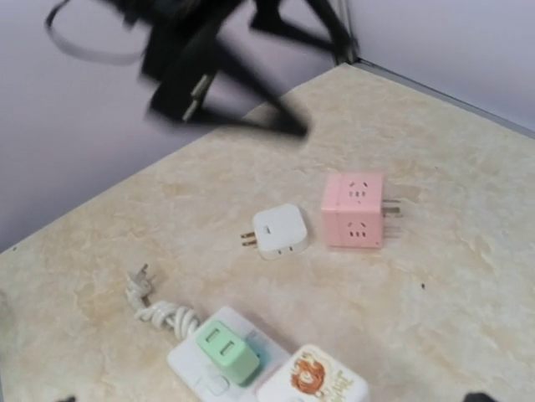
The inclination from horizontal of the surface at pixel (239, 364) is 85°.
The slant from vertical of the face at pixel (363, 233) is 0°.
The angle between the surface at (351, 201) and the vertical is 88°.
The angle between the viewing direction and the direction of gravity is 50°.
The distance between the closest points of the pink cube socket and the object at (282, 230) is 2.0 centimeters.
